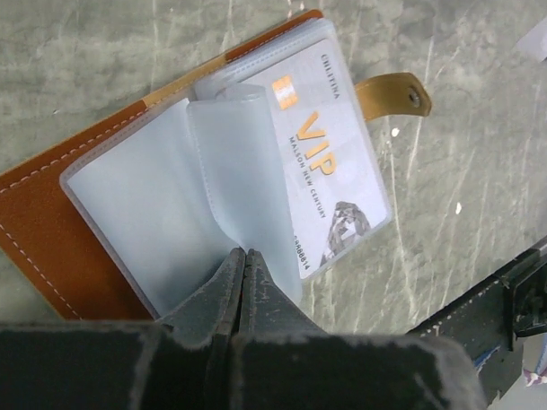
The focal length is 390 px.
Q1. How far away from the viewer does point column 376, row 178 sit, in cm?
A1. I'd estimate 17.9 cm.

Q2. How far away from the viewer does point column 528, row 363 sit, in cm?
A2. I'd estimate 44.1 cm.

Q3. How far away from the viewer does point column 389, row 317 sit, in cm?
A3. I'd estimate 24.6 cm.

Q4. How far away from the viewer does point column 101, row 308 sit, in cm?
A4. I'd estimate 12.7 cm.

